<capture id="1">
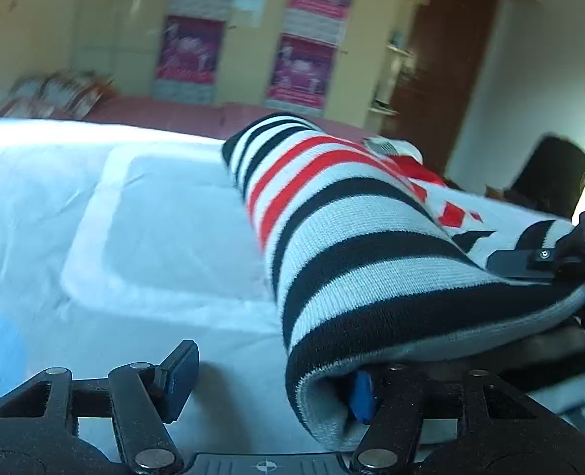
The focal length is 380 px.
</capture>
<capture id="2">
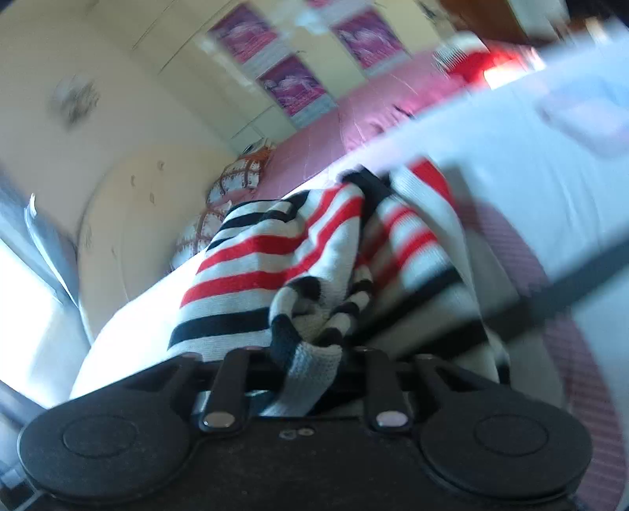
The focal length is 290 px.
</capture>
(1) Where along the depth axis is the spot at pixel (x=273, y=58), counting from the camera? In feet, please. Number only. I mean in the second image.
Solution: 6.3
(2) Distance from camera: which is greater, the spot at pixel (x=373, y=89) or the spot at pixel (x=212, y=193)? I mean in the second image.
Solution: spot at pixel (x=212, y=193)
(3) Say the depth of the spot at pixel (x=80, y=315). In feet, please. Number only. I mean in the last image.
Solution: 3.2
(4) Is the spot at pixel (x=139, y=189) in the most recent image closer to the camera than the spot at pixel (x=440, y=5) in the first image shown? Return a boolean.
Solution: true
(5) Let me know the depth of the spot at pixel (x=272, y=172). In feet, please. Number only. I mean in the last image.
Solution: 5.6
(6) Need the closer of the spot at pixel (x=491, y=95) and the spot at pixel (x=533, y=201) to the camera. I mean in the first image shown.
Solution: spot at pixel (x=533, y=201)
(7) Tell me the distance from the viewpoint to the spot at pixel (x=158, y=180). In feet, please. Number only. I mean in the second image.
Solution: 5.1
